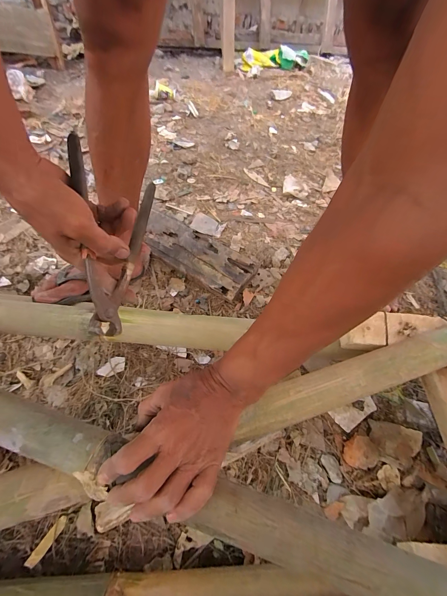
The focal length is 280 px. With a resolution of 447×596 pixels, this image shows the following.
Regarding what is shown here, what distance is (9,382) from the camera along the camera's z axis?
542mm

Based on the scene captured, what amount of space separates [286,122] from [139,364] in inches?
50.62

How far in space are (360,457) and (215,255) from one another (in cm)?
50.7

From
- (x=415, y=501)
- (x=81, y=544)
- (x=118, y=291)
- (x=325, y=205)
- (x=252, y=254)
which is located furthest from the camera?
(x=325, y=205)

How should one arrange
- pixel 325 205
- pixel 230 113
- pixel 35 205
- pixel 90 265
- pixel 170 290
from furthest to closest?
1. pixel 230 113
2. pixel 325 205
3. pixel 170 290
4. pixel 90 265
5. pixel 35 205

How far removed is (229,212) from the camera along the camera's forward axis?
0.893 meters

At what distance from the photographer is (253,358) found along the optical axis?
279mm

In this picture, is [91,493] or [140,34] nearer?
[91,493]

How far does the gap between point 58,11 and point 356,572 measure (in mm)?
2738

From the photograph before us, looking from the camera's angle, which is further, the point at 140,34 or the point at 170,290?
the point at 170,290

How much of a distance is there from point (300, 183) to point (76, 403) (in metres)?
0.936

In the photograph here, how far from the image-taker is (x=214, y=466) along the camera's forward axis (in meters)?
0.281

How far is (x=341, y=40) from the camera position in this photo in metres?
1.907

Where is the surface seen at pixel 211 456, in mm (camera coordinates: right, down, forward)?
(-12, 161, 284)

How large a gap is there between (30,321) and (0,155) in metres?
0.308

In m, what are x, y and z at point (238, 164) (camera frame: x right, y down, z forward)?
(0.056, -0.516, 1.079)

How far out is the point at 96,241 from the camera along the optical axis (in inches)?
11.53

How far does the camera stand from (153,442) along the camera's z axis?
0.264 m

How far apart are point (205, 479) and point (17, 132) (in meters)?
0.377

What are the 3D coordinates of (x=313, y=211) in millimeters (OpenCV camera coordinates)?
(300, -286, 926)

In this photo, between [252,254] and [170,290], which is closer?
[170,290]

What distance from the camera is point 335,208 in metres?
0.204

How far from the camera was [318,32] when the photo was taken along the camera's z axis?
1.804 meters
